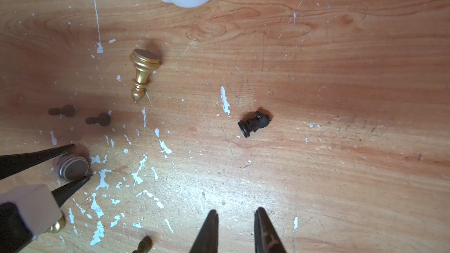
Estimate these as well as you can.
For a straight-on approach to the gold pawn near column 145, row 60, shift the end effector 9.6 centimeters to the left and 5.2 centimeters up.
Only counting the approach direction, the gold pawn near column 145, row 60 is forward of the fingertip plane by 12.8 centimeters.
